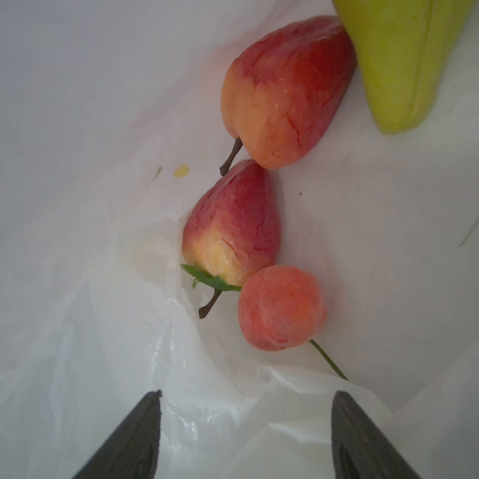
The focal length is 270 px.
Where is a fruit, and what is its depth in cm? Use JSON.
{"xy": [286, 82], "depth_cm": 11.9}
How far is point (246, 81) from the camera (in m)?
0.13
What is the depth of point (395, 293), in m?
0.12
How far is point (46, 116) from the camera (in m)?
0.30
